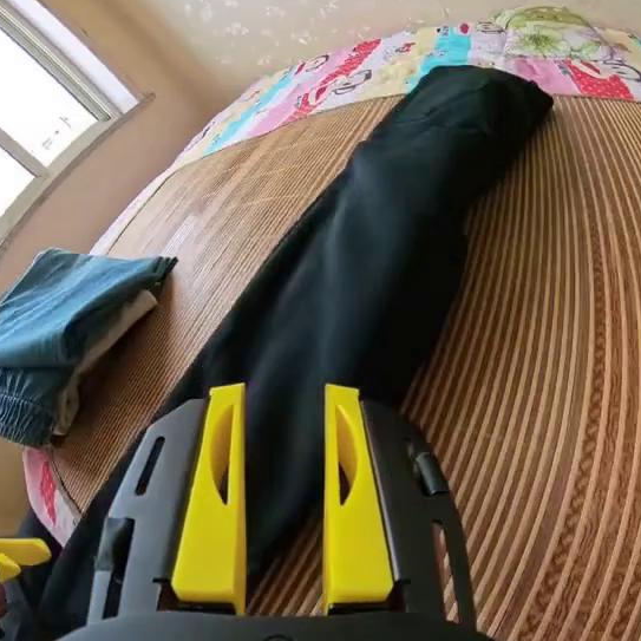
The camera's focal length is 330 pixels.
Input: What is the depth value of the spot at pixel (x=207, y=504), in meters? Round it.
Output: Somewhere near 0.07 m.
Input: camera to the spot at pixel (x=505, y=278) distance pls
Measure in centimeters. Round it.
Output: The camera is 23 cm from the spot at pixel (x=505, y=278).
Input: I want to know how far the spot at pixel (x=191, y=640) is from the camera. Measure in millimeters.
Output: About 33 mm from the camera.
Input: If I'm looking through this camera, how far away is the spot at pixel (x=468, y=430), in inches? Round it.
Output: Somewhere near 7 in.
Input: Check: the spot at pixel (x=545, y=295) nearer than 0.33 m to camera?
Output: yes
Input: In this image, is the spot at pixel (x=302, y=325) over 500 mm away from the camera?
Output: no
